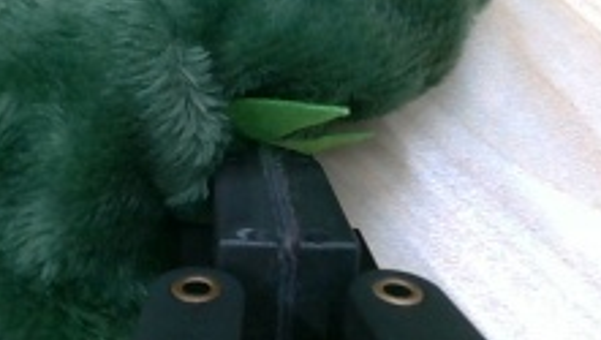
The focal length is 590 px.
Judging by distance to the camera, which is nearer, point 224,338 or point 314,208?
point 224,338

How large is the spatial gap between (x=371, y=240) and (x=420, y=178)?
18 mm

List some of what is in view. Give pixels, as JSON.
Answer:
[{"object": "toy", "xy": [77, 55]}]

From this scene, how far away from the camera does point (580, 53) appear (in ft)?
0.47

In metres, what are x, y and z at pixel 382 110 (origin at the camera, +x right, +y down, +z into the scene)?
(0.017, -0.013, 0.128)

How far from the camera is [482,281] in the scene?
0.411 ft

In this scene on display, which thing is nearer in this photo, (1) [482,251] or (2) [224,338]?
(2) [224,338]

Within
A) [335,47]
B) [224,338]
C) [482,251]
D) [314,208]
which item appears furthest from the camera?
[482,251]

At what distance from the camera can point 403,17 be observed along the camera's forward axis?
0.10 m

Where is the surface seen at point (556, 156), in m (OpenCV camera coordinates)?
(0.053, -0.003, 0.135)

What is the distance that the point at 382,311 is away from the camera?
70 mm

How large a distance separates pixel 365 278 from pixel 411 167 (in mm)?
62

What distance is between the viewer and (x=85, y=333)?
0.271 feet

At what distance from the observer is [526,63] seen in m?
0.14

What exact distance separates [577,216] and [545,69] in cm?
3.5

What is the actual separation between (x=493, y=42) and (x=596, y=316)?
63 millimetres

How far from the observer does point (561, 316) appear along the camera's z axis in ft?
0.40

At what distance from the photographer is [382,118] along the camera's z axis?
0.14m
